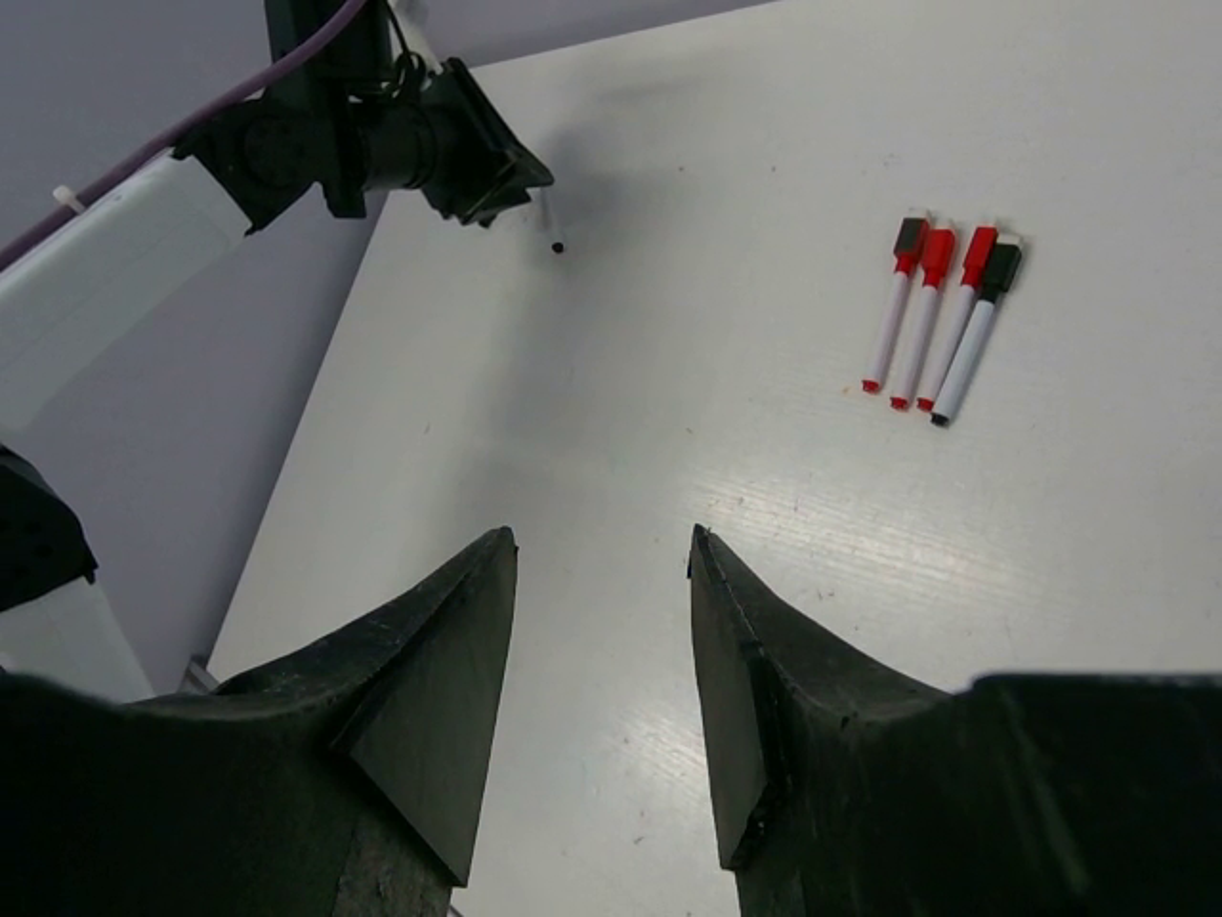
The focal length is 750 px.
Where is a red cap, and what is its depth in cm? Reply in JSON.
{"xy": [940, 247], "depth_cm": 42.6}
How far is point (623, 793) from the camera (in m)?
0.458
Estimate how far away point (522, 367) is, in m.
0.622
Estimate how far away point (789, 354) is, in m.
0.476
